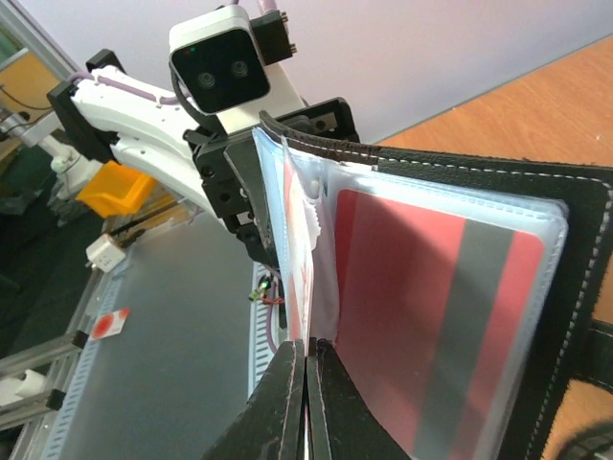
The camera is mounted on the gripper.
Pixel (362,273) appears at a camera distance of eleven centimetres.
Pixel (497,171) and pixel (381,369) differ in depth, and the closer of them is pixel (497,171).
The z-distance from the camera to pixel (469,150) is fifty-eight centimetres.
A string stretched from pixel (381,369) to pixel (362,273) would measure three centimetres.
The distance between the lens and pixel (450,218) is ten centimetres.
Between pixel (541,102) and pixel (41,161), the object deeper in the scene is pixel (41,161).
